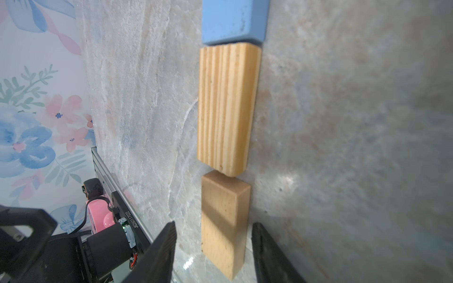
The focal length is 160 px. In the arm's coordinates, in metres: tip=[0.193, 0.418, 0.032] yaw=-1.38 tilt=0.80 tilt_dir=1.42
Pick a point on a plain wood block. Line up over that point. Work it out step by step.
Plain wood block: pixel (224, 226)
Where the gripper would land: (222, 228)
Error right in the picture ~ 0.002 m
Error up in the picture ~ 0.003 m
Picture right, in the arm's axes = (cos(yaw), sin(yaw)) = (cos(-1.38), sin(-1.38)) = (0.190, -0.982)
Picture up, in the arm's axes = (-sin(yaw), cos(yaw)) = (0.982, 0.190)
Move = error right * picture right + error up * picture up = 0.002 * (0.190, -0.982) + 0.003 * (0.982, 0.190) = (0.003, -0.001) m
Goal = tip + move = (0.193, 0.418) + (0.003, -0.001) = (0.196, 0.417) m
Length of the move = sqrt(0.003**2 + (-0.001)**2) = 0.003 m
Lined up to begin with (within 0.02 m)? 0.003 < 0.02, so yes
